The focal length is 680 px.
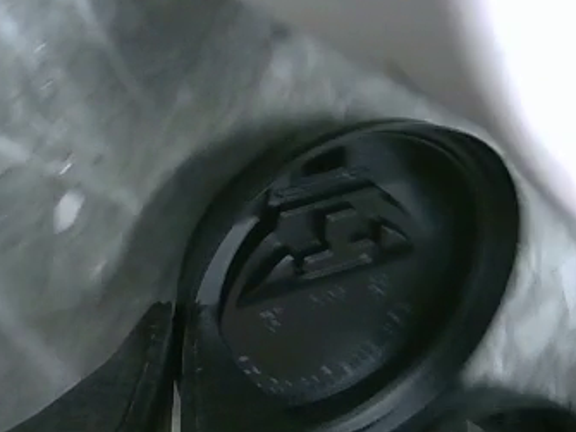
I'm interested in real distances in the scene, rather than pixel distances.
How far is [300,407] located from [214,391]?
0.279 ft

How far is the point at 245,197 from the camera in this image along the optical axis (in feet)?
0.482

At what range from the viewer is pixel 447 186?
0.169 m

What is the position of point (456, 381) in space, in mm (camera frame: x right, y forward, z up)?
(46, 192, -46)

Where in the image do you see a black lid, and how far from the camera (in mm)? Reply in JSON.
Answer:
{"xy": [355, 284], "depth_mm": 169}

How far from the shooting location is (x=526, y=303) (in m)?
0.208

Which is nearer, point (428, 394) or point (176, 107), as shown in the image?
point (176, 107)

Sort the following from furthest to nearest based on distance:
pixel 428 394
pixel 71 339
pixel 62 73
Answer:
pixel 428 394 → pixel 71 339 → pixel 62 73

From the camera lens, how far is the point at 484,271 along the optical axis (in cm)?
17.8

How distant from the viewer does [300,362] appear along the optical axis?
6.68 inches

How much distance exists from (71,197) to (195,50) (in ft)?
0.132

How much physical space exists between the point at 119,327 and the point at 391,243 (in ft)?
0.226

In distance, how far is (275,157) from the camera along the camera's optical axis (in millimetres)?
152

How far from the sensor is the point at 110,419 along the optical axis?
0.271ft

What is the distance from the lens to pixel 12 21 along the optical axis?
0.123 m

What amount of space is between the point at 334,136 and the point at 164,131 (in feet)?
0.124

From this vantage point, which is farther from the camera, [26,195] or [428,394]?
[428,394]

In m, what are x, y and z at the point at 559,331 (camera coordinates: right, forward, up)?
(0.083, 0.219, -0.036)
